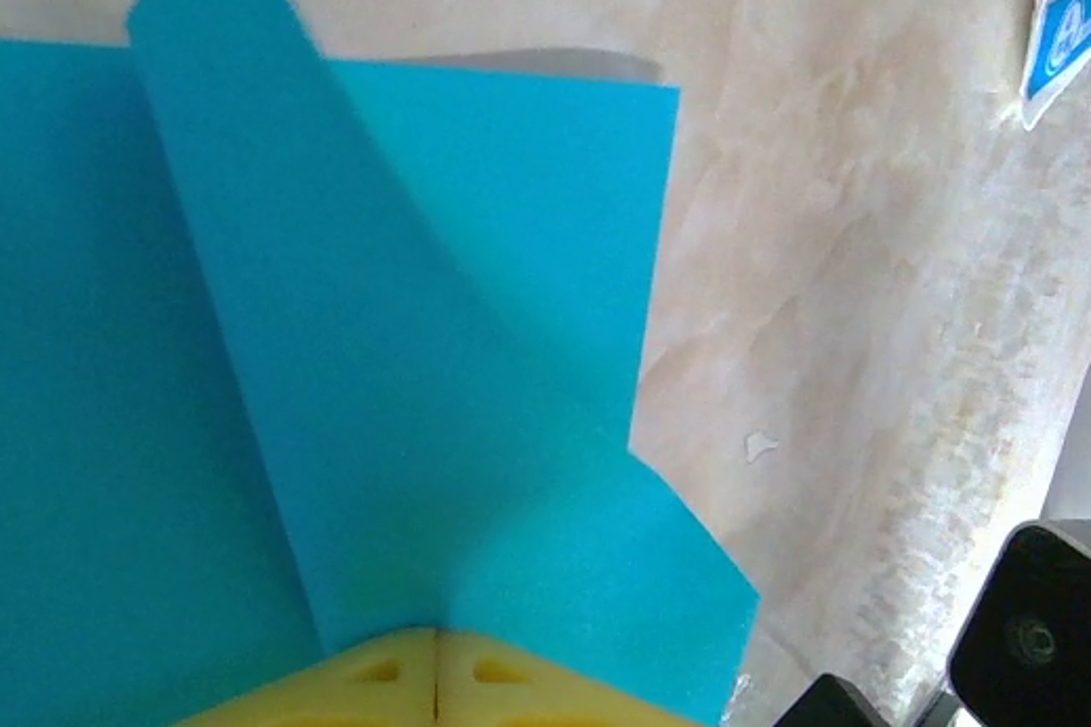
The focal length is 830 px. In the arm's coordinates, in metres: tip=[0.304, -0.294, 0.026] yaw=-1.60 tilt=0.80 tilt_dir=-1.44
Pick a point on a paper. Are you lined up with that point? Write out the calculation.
Paper: pixel (49, 532)
Going straight down, the gripper lands at: (376, 631)
Gap right in the picture ≈ -0.035 m
Gap up in the picture ≈ 0.028 m
Picture right, in the arm's axes = (cos(yaw), sin(yaw)) = (cos(-1.60), sin(-1.60)) = (-0.029, -1.000)
Picture up, in the arm's axes = (-sin(yaw), cos(yaw)) = (1.000, -0.029)
Move = gap right × picture right + gap up × picture up = -0.035 × (-0.029, -1.000) + 0.028 × (1.000, -0.029) = (0.029, 0.034) m
Goal = tip + move = (0.304, -0.294) + (0.029, 0.034) = (0.333, -0.260) m
Distance to move = √(0.029² + 0.034²) = 0.045 m
Lined up (within 0.02 m)? 0.045 ≥ 0.02, so no
